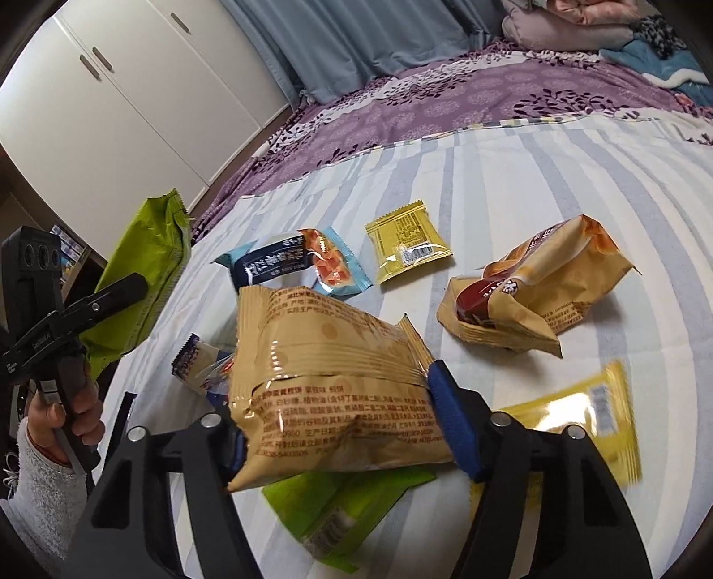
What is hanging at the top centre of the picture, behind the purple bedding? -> It is a blue-grey curtain.
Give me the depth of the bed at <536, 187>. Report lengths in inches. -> about 7.1 inches
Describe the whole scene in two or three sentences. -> Several packaged items in tan, yellow, green and blue wrappers are spread over a striped sheet, with a black gripper holding one of them in the foreground. On the left, a hand holds another black gripper device that has a green packet. White cabinets, a blue-grey curtain and purple patterned bedding are in the background.
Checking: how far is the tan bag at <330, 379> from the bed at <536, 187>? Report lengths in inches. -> about 8.5 inches
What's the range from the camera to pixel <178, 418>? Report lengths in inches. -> about 8.7 inches
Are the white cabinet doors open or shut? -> Shut
